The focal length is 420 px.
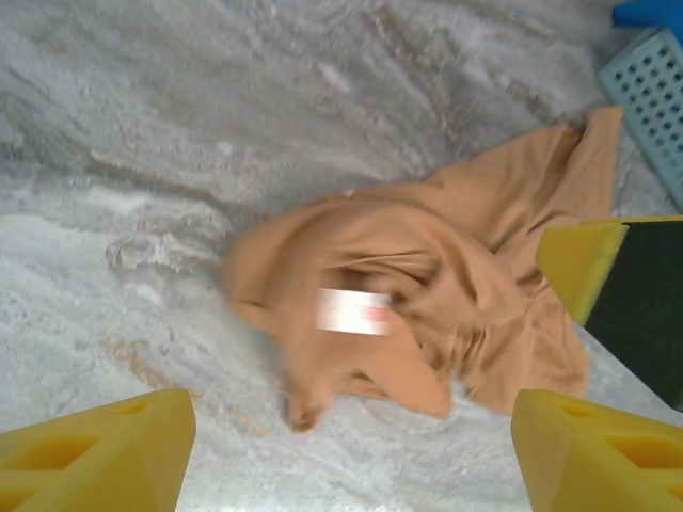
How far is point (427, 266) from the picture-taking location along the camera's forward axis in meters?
0.287

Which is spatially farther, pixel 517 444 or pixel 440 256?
pixel 440 256

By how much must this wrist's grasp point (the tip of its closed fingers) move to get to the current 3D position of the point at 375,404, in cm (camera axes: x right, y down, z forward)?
(2.0, 7.8, 22.7)

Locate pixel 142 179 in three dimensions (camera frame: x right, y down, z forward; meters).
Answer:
(-0.137, -0.052, 0.280)

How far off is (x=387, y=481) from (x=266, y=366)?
130 mm

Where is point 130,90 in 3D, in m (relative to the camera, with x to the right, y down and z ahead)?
(-0.148, -0.114, 0.285)

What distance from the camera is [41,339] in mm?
246

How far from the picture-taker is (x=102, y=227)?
26.7 cm

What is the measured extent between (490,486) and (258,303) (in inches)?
10.07

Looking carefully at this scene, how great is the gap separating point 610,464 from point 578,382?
1.250 ft

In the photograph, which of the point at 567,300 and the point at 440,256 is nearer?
the point at 567,300

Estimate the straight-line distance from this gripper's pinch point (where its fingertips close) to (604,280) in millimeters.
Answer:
91

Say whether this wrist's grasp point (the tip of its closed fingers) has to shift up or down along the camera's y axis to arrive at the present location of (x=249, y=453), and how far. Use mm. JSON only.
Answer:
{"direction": "down", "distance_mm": 98}

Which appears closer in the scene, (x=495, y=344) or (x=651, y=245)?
(x=651, y=245)

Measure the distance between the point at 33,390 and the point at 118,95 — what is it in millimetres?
194

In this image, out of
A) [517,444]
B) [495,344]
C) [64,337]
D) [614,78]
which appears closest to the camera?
[517,444]

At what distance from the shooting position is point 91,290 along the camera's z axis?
0.851 feet

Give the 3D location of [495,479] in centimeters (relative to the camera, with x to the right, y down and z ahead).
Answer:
(12.6, 18.9, 35.2)

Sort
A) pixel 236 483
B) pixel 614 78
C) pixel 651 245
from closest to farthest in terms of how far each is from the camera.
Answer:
pixel 651 245 < pixel 236 483 < pixel 614 78

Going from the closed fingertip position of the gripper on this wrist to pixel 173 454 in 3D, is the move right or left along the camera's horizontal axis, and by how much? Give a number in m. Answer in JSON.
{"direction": "left", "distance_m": 0.037}

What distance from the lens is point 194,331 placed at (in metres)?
0.279

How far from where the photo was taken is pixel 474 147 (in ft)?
1.294

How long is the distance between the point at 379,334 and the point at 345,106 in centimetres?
19.4

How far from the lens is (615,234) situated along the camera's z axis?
0.412ft

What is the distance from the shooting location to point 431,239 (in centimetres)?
29.5

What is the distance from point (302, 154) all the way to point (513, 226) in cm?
19.9

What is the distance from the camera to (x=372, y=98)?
0.359 metres
